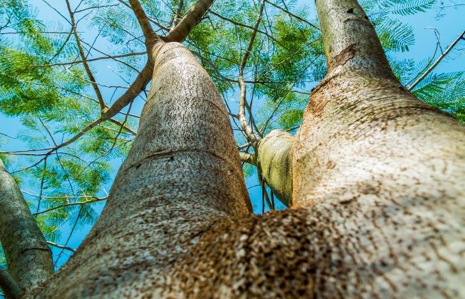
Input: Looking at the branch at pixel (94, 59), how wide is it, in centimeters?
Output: 2
